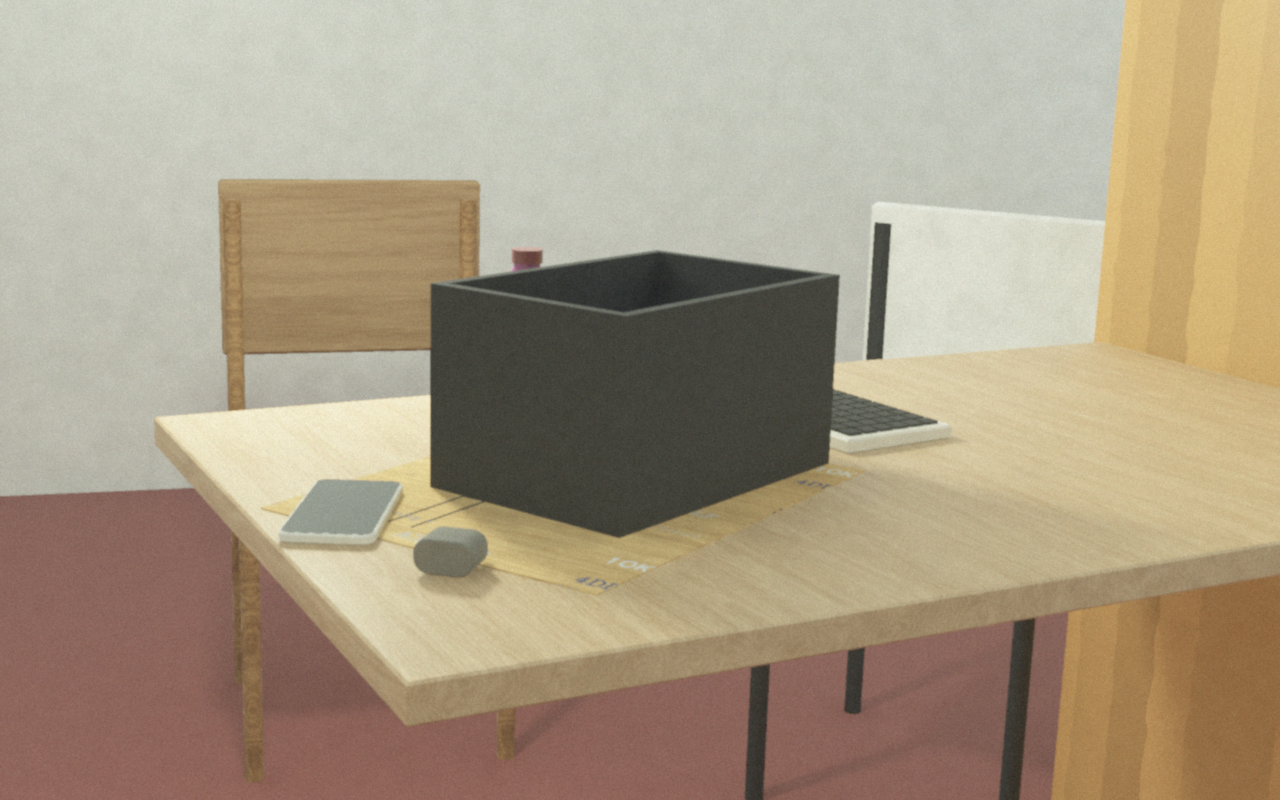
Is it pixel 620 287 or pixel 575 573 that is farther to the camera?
pixel 620 287

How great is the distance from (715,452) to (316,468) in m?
0.348

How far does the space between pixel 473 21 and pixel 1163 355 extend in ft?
7.502

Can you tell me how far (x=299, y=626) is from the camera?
122.16 inches

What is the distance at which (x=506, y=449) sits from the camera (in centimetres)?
131.8

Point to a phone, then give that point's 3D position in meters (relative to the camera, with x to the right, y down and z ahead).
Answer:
(342, 512), at (-0.227, 0.086, 1.274)

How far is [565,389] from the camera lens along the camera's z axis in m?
1.269

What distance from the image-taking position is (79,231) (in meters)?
3.768

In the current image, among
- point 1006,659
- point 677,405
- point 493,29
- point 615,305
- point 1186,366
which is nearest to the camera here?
point 677,405

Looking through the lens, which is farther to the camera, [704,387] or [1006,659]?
[1006,659]

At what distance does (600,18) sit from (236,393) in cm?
164.2

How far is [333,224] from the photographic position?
2.712 meters

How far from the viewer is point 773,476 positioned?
4.660 ft

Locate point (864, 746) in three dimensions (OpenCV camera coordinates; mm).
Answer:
(358, 552, 2665)

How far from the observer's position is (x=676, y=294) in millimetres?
1554

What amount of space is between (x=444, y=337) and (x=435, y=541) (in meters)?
0.235

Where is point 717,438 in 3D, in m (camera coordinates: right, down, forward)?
(0.062, 0.031, 1.343)

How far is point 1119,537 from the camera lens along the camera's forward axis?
1.305 m
